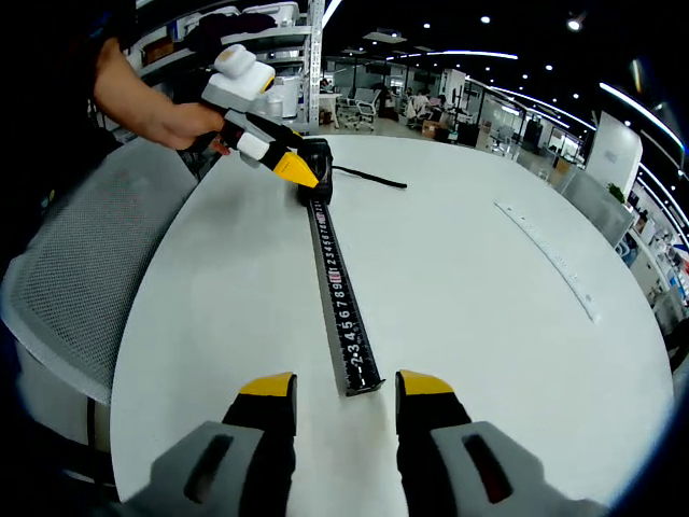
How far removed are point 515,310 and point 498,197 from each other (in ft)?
1.05

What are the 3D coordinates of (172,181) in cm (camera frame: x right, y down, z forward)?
(-32.3, -15.6, 30.7)

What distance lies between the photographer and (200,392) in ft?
0.42

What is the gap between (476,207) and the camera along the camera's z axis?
35.2 centimetres

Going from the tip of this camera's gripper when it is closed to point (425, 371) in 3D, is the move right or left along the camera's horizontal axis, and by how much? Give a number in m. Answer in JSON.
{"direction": "right", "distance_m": 0.057}

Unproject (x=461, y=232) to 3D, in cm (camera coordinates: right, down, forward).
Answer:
(15.9, -4.8, 29.0)

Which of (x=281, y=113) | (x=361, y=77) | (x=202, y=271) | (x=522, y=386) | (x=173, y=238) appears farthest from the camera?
(x=361, y=77)

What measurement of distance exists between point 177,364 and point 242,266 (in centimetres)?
12.2

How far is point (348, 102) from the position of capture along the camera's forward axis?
4.03 m

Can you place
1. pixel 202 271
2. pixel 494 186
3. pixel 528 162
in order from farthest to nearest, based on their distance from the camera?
pixel 528 162 > pixel 494 186 > pixel 202 271

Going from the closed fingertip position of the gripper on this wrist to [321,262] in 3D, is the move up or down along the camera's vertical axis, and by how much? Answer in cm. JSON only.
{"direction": "up", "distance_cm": 6.6}

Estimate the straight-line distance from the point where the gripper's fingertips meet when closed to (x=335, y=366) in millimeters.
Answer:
38

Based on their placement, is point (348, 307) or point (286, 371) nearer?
point (286, 371)

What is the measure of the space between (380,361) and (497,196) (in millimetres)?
448

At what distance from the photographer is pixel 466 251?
261 mm

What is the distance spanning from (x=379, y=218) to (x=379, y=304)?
13.8 cm

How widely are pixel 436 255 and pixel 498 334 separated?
0.377 ft

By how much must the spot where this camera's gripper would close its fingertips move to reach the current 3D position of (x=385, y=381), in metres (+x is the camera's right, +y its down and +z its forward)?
(0.024, 0.023, 0.025)

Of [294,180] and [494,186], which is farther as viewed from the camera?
[494,186]

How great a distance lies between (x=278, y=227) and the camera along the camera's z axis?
272 millimetres

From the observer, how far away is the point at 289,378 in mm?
94

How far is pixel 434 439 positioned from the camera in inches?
2.04

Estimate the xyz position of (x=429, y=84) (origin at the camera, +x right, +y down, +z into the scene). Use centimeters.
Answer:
(209.9, -470.2, 422.9)

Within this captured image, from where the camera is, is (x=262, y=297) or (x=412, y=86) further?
(x=412, y=86)

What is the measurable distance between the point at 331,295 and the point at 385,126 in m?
5.17

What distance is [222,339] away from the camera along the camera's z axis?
164 mm

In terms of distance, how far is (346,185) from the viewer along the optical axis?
36.1 centimetres
